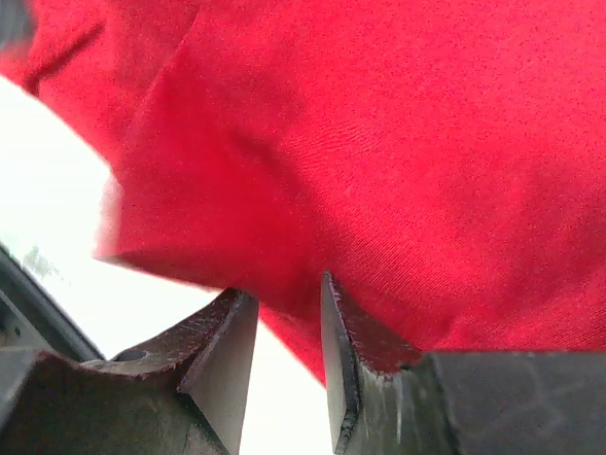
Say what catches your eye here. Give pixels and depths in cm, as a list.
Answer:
- red cloth [428, 141]: 12.3 cm

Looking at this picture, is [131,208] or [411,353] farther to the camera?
[131,208]

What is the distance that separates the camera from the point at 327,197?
138 millimetres

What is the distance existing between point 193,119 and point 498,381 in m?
0.14

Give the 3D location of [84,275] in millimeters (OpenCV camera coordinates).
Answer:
(-120, 26, 221)

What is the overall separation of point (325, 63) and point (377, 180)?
0.04 metres

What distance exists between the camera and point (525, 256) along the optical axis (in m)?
0.12

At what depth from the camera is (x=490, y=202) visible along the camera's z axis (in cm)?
12.0

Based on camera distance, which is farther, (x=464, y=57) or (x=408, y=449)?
(x=464, y=57)

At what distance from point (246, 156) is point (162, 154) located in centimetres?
3.0

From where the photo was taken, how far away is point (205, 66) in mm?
144

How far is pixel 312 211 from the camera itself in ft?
0.47

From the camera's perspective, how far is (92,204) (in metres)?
0.20

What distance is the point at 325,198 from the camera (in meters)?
0.14

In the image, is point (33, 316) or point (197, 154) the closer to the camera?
point (197, 154)

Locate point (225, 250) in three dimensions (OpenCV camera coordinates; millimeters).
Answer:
(-28, 8, 145)

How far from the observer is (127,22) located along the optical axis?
14.5 cm

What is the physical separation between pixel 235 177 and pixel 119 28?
0.226 ft
